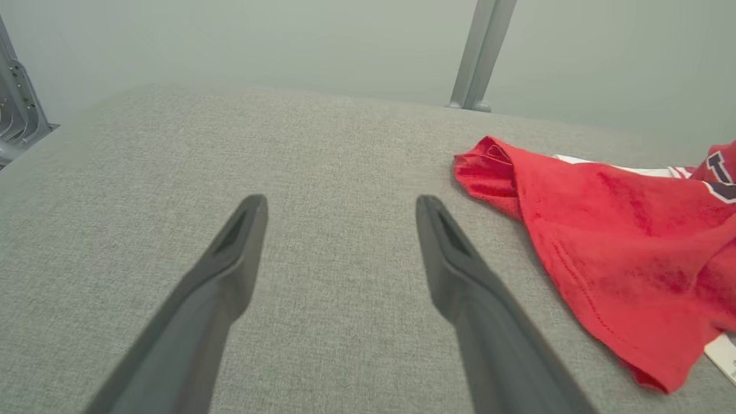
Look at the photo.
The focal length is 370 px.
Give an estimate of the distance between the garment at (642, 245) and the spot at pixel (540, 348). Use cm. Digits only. 24.6
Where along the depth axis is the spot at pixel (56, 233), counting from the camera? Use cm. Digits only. 24.7
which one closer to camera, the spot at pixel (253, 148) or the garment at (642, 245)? garment at (642, 245)
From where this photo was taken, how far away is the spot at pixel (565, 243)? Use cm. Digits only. 27.3
